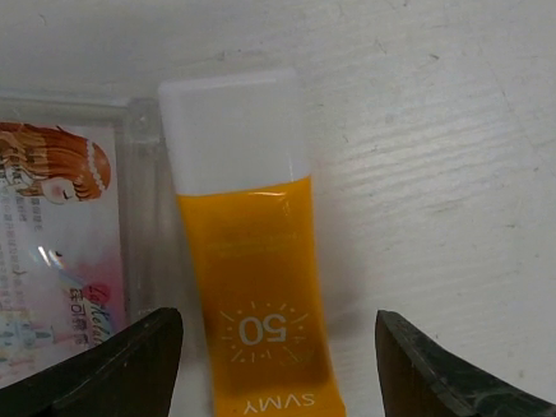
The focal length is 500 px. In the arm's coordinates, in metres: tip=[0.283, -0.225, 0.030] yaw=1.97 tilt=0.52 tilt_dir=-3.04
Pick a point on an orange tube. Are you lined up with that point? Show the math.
Orange tube: at (256, 291)
Where the gripper would land: (276, 321)
Error right in the image ~ -0.006 m
Error up in the image ~ 0.013 m
Image right, in the arm's axes = (cos(yaw), sin(yaw)) = (cos(1.97), sin(1.97)) = (-0.389, 0.921)
Image up, in the arm's axes = (-sin(yaw), cos(yaw)) = (-0.921, -0.389)
Move = error right * image right + error up * image up = -0.006 * (-0.389, 0.921) + 0.013 * (-0.921, -0.389) = (-0.010, -0.011) m
Goal = tip + move = (0.283, -0.225) + (-0.010, -0.011) = (0.273, -0.236) m
Distance to move = sqrt((-0.010)**2 + (-0.011)**2) = 0.015 m
Lined up (within 0.02 m)? 0.015 < 0.02, so yes
